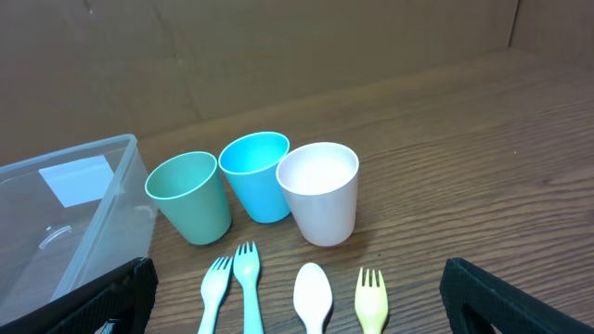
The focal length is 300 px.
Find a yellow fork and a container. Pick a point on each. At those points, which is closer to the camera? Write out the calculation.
Yellow fork: at (369, 292), depth ≈ 24.4 cm
Container: at (79, 209), depth ≈ 40.4 cm
Compare the depths: 24.4 < 40.4
Closer: yellow fork
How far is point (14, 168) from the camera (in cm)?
36.3
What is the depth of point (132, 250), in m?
0.315
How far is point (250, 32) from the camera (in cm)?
53.8
